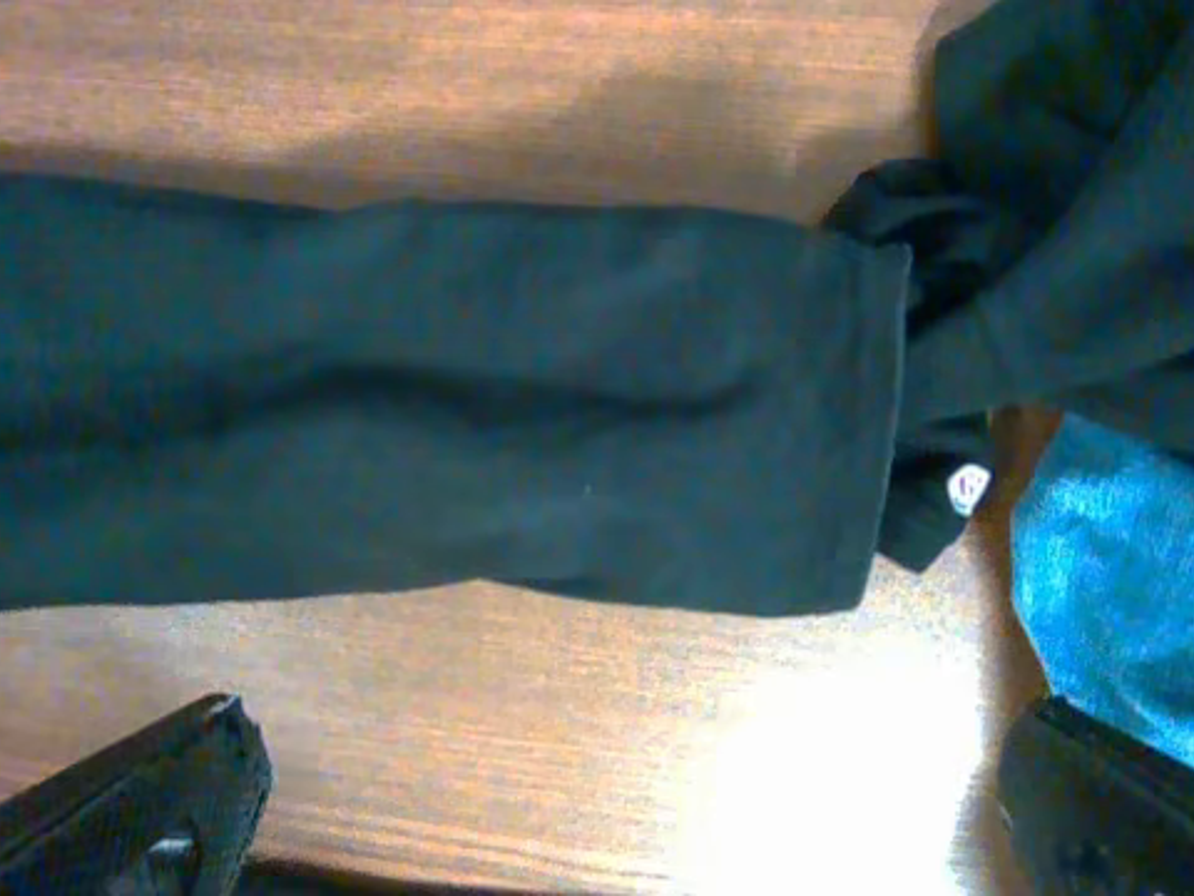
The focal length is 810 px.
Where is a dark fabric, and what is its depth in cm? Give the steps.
Location: (202, 399)
Edge pixels: (374, 207), (374, 588)
Size in pixels = 588 - 207 = 381 px
True size ≈ 13.2 cm
Depth = focal length × true size / size in pixels = 810 × 13.2 / 381 = 28.1 cm
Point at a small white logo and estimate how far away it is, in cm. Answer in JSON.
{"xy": [971, 481], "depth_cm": 27.8}
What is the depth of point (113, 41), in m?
0.29
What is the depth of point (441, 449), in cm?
26.5
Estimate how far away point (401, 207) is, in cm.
25.3
